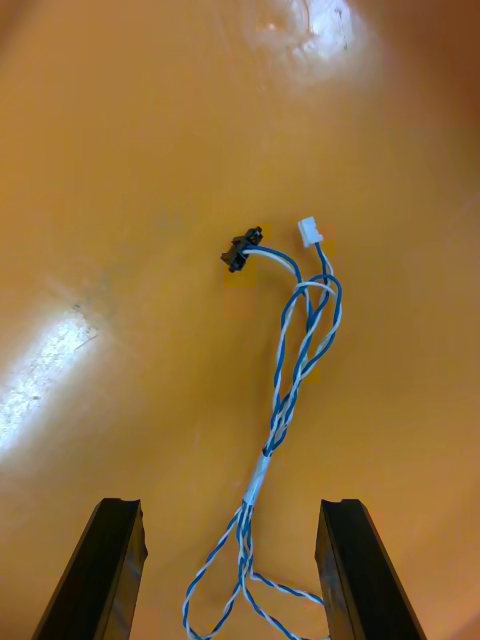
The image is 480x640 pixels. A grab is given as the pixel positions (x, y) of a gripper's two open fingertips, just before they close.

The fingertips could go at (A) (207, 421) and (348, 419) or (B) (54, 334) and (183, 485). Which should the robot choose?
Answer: A

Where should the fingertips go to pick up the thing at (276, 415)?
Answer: [[241, 405], [322, 413]]

